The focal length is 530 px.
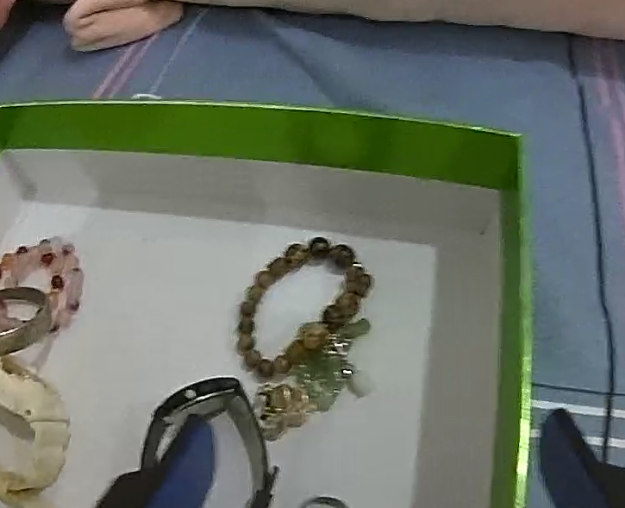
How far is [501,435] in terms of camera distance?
0.523ft

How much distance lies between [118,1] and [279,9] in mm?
121

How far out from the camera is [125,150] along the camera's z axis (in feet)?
0.813

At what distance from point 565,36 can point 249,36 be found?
0.231 m

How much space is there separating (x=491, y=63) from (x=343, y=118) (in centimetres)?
17.4

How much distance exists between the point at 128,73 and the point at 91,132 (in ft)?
0.420

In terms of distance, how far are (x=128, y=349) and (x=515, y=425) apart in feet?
0.580

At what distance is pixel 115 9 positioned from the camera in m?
0.347

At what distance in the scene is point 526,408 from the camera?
141mm

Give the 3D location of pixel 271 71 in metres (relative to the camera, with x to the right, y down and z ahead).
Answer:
(-0.028, -0.119, 0.332)

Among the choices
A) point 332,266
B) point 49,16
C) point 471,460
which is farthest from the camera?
point 49,16

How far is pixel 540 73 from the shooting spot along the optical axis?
31.8cm

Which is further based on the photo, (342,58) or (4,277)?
(342,58)

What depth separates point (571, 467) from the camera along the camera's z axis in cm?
9.0

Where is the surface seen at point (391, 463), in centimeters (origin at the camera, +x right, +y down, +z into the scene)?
(3.1, 8.6, 20.4)

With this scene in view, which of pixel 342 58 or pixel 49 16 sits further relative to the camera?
pixel 49 16

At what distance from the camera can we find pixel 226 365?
0.233 m

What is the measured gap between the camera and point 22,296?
254 millimetres

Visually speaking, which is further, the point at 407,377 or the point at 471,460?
the point at 407,377

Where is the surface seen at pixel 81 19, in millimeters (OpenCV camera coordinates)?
(-173, -171, 336)

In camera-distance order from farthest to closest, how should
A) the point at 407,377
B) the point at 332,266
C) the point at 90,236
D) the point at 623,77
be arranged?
the point at 623,77
the point at 90,236
the point at 332,266
the point at 407,377

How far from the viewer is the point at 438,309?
0.775ft

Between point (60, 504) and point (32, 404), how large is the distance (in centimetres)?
5.0
